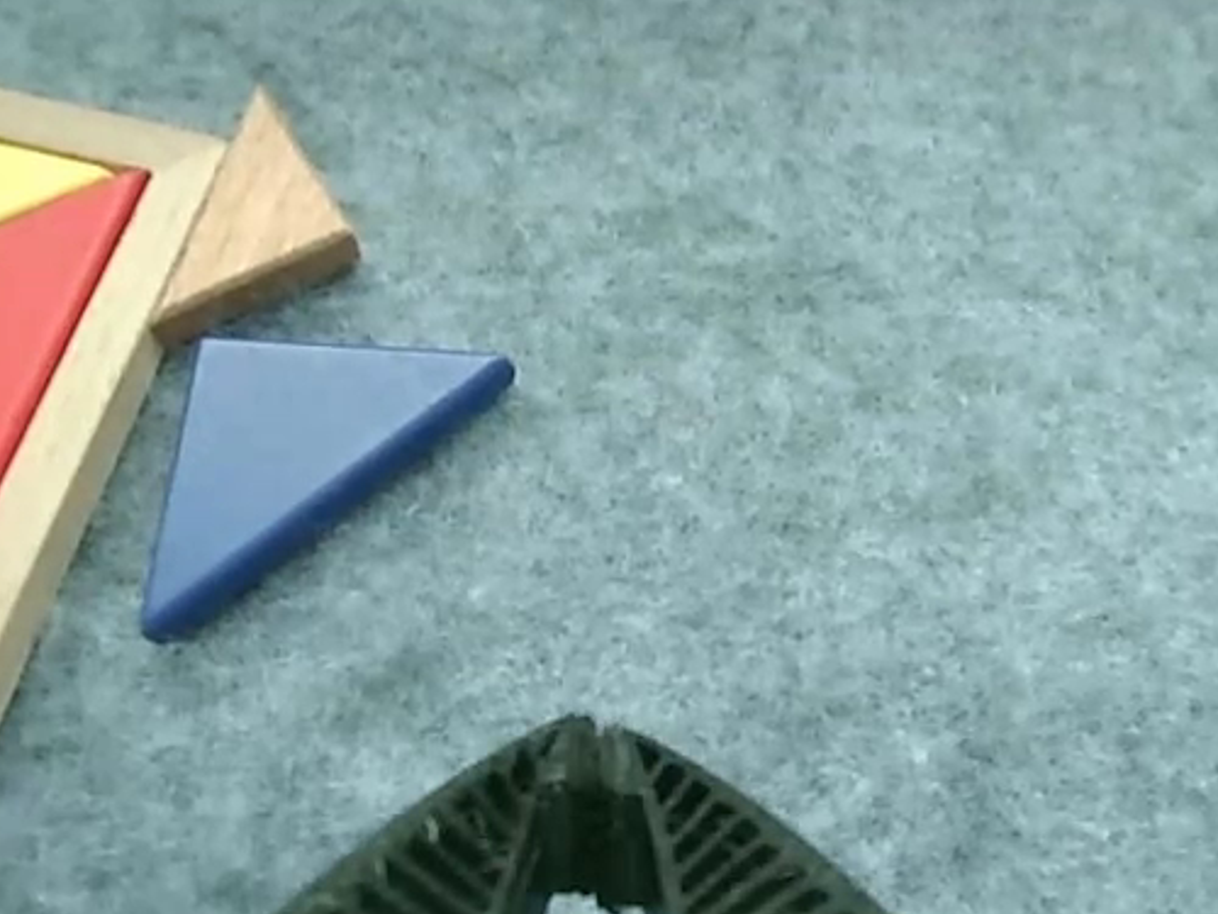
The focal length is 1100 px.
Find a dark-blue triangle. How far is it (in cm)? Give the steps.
Pixel: (281, 466)
Endpoints: (204, 339), (343, 518)
Size in pixels = sqrt((343 - 204)**2 + (518 - 339)**2) = 227 px
Physical size ~ 3.5 cm
Depth = focal length * physical size / size in pixels = 1100 * 3.5 / 227 = 17.0 cm
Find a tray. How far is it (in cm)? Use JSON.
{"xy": [32, 515], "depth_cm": 15.5}
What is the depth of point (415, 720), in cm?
15.6
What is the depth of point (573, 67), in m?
0.202
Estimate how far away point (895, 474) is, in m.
0.174
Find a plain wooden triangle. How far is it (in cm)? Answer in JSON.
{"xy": [254, 215], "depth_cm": 17.5}
